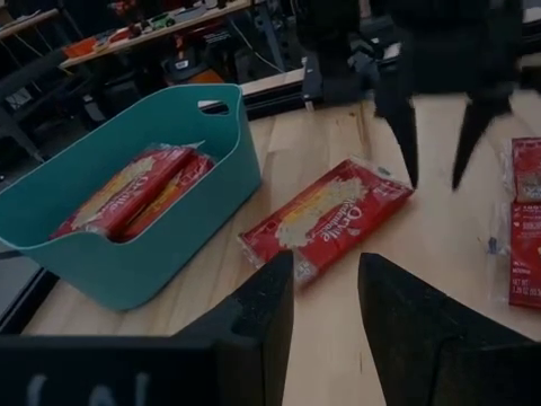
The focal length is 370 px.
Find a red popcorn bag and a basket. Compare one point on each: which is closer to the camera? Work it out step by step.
Red popcorn bag: at (333, 214), depth ≈ 36.8 cm
Basket: at (120, 272), depth ≈ 33.0 cm
Comparison: 33.0 < 36.8
Closer: basket
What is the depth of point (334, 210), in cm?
37.3
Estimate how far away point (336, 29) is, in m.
0.528
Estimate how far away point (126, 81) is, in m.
2.666
